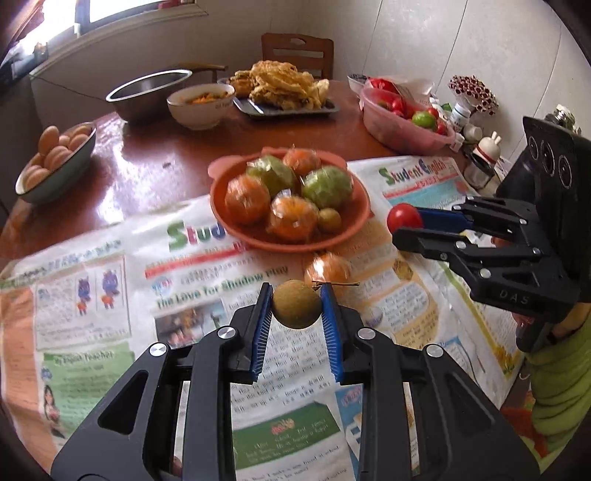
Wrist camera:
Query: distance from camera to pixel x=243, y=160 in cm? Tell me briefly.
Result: It's roughly 23.3 centimetres from the lens.
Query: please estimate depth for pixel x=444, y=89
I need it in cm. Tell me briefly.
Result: Looks like 61.4 centimetres.
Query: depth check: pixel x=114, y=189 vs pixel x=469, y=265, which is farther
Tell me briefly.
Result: My answer is pixel x=114, y=189.
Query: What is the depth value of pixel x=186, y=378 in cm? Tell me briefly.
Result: It's 6.3 centimetres away.
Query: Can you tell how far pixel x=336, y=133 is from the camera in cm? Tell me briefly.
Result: The depth is 36.6 centimetres.
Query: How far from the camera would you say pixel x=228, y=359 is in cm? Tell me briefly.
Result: That's 6.9 centimetres.
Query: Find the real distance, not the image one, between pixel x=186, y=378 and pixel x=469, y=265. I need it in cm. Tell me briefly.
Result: Just about 15.0 centimetres.
